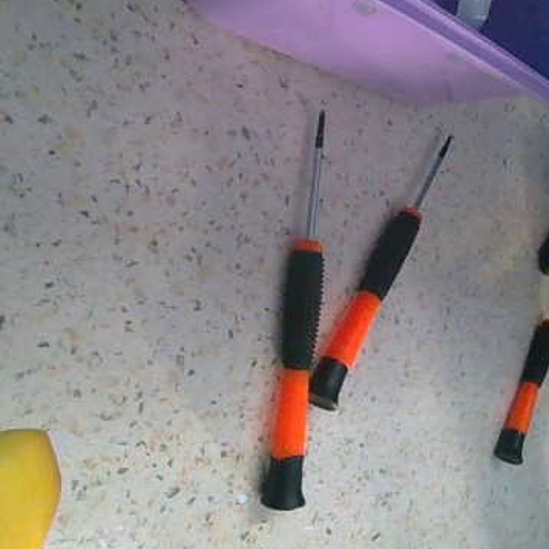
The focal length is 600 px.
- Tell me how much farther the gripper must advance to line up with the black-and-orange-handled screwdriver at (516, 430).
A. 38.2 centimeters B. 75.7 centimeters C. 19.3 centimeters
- C
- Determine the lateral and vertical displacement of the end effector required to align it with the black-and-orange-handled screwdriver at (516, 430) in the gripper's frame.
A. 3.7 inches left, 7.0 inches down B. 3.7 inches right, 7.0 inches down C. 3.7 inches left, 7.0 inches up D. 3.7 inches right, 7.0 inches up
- B
